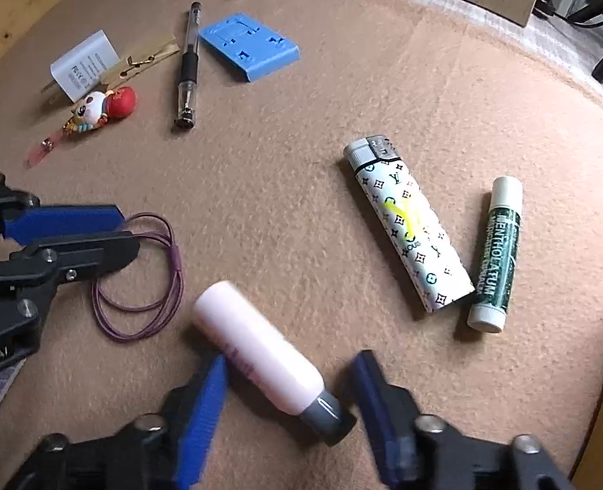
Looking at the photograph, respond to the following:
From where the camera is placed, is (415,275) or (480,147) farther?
(480,147)

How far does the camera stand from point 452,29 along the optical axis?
0.20 m

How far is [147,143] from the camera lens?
171 millimetres

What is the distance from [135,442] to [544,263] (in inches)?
6.86

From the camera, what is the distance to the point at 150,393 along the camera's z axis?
0.12 metres

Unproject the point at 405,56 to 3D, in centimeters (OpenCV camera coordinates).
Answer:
(6.6, -12.0, 18.3)

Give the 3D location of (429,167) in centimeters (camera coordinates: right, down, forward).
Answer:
(6.2, -3.8, 15.2)

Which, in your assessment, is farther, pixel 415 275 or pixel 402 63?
pixel 402 63

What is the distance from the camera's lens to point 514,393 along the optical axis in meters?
0.11

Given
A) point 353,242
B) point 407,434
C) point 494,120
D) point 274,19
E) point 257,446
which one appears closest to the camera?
point 407,434

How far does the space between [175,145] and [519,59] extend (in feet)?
0.80

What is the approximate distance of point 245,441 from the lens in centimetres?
11.5

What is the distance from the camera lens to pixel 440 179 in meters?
0.15

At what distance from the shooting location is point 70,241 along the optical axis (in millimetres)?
111

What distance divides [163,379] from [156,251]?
2.31 inches

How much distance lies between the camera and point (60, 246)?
0.351 feet

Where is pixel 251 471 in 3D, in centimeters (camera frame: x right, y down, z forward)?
(-1.9, 8.9, 11.0)

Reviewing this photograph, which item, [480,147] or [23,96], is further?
[23,96]

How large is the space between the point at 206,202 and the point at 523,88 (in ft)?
0.70

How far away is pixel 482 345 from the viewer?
0.400 feet

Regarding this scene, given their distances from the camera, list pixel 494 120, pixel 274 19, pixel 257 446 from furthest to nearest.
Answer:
pixel 274 19
pixel 494 120
pixel 257 446

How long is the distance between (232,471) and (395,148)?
0.16 meters

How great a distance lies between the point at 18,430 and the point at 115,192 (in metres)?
0.15
